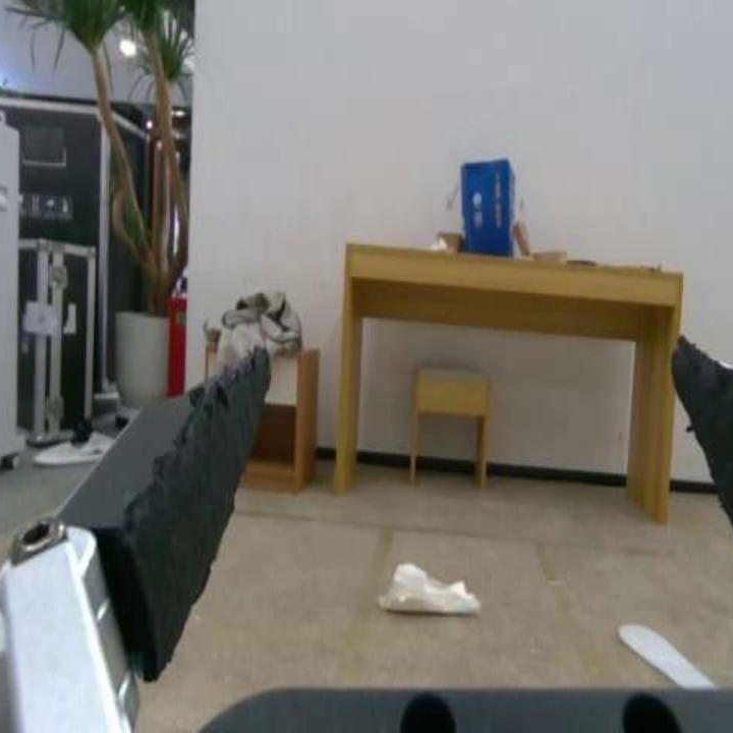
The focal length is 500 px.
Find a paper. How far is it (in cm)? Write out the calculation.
Pixel: (429, 590)
Edges: (389, 587), (470, 592)
Span in pixels = sqrt((470 - 389)**2 + (592 - 587)**2) = 81 px
Actual span ~ 21.3 cm
Depth = focal length * actual span / span in pixels = 500 * 21.3 / 81 = 131.5 cm
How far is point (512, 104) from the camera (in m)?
2.412
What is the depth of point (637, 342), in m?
2.329
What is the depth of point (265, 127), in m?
2.471
